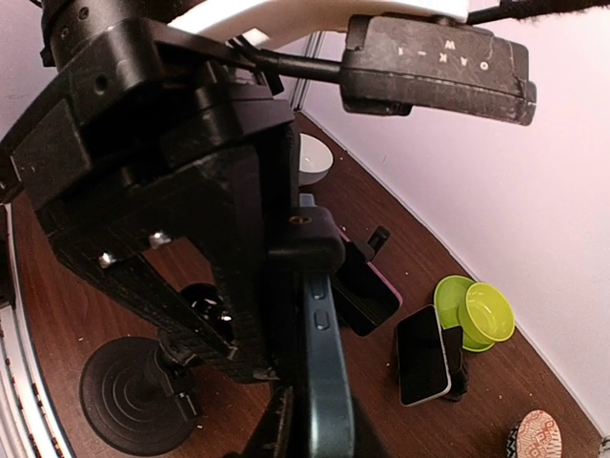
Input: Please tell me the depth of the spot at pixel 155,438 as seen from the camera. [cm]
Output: Somewhere near 20.9 cm.
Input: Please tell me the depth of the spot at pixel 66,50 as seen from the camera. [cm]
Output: Somewhere near 6.2 cm.
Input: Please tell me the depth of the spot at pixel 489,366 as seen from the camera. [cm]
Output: Somewhere near 46.2 cm.
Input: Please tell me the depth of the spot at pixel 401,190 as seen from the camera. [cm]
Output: Somewhere near 69.8 cm.
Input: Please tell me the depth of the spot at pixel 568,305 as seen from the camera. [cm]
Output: Somewhere near 46.3 cm.
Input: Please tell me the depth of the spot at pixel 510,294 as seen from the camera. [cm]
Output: Somewhere near 55.9 cm.
